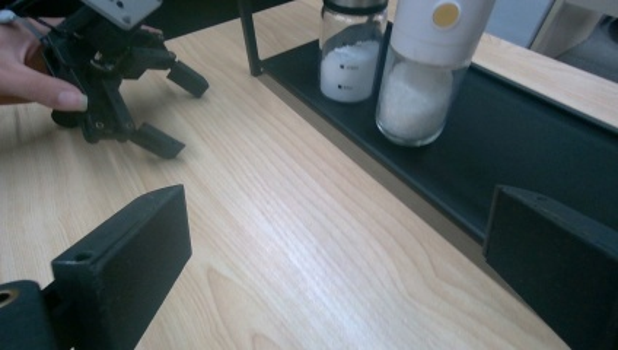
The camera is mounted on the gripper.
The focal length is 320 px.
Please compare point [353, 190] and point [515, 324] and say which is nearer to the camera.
point [515, 324]
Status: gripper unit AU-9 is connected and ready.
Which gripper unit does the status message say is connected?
AU-9
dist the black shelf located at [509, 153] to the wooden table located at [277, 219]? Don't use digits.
eight inches
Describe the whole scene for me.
A pale wood-grain surface fills most of the view, with black gripper jaws at the left and right edges. Two clear containers holding something white and grainy stand on a black shelf towards the back. At the upper left, a hand is next to another black mechanical device.
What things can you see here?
Two clear containers of white grains on a black shelf, a light wooden table, a hand, and black gripper parts.
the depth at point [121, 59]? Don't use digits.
eleven inches
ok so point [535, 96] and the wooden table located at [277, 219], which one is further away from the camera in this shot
point [535, 96]
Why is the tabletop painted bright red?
It isn't red; it's light wood-coloured.
